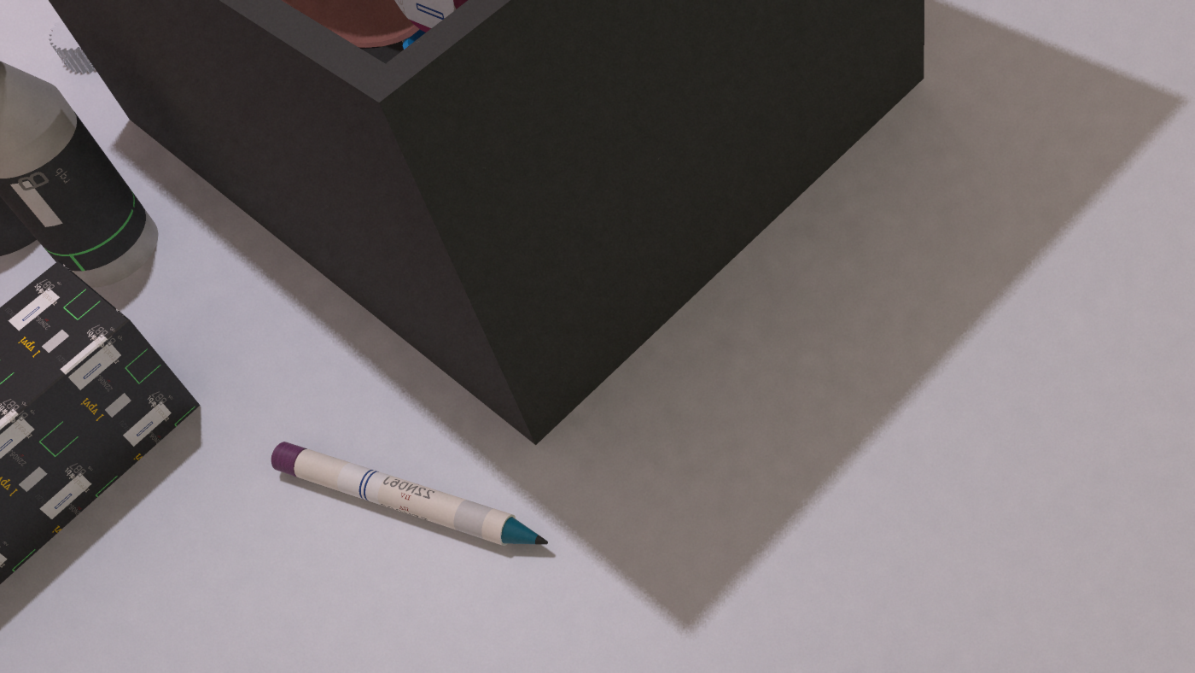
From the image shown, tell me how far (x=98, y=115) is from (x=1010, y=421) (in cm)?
60.5

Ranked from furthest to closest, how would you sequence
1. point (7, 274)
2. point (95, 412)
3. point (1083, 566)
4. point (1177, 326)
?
point (7, 274) > point (95, 412) > point (1177, 326) > point (1083, 566)

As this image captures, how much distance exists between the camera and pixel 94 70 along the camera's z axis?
84.3 cm

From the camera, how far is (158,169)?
30.14 inches

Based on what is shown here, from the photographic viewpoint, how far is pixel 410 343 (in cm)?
63.6

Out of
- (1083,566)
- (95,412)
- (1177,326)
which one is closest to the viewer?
(1083,566)

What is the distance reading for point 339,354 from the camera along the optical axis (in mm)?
645

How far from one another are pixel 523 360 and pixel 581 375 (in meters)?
0.05

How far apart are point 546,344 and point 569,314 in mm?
17

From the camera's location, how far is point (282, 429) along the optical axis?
623 millimetres

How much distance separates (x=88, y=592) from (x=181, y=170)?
0.28 m

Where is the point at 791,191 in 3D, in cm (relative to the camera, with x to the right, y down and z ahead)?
(10.1, -7.5, 63.8)

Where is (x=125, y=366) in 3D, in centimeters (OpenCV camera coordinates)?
(-22.8, 1.5, 59.5)

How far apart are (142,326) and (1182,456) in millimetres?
530

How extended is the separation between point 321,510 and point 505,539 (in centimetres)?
10.0

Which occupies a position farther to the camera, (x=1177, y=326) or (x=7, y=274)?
(x=7, y=274)

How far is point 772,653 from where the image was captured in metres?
0.50

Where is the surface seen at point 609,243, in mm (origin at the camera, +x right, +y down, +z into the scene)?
(5, -41, 547)

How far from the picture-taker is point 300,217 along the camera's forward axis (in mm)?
624

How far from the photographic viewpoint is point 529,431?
57.6 cm

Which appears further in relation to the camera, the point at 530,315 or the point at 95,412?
the point at 95,412

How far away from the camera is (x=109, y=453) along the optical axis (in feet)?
2.01

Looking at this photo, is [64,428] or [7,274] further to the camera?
[7,274]
